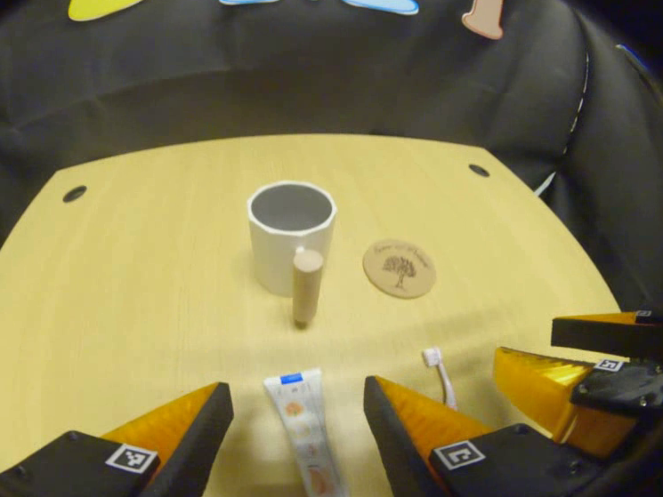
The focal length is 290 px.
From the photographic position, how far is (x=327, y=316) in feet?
0.88

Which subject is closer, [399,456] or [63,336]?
[399,456]

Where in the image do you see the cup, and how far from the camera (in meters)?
[290,235], 0.213 meters

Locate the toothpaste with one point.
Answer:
(308, 444)

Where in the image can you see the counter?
(101, 292)

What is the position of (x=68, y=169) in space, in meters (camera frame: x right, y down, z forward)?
(-0.574, -0.222, 0.410)

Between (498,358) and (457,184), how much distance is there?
0.41 metres

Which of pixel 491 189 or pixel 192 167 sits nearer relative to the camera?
pixel 192 167

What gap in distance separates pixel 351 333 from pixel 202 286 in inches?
6.29

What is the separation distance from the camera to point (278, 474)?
0.15 metres

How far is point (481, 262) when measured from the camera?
0.36 m

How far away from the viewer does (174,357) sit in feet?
0.69

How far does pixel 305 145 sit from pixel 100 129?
0.44 meters

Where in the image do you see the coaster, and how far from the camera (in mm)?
[400,268], 325 mm

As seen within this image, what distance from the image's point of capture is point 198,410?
0.10 meters

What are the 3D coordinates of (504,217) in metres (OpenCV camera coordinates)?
(0.322, -0.070, 0.457)

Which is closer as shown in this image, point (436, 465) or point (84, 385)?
point (436, 465)

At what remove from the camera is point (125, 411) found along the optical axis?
15.9 cm

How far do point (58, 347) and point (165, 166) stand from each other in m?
0.38

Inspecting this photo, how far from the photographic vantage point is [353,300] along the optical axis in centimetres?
28.7

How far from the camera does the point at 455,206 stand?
1.470 ft
